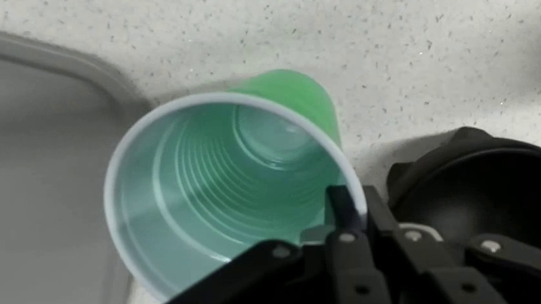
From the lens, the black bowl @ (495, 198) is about 33 cm away.
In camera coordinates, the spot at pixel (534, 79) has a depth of 31 cm.
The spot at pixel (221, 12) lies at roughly 28 cm from the camera.
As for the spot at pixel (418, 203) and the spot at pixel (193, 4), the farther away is the spot at pixel (418, 203).
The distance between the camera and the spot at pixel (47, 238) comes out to 35 cm.
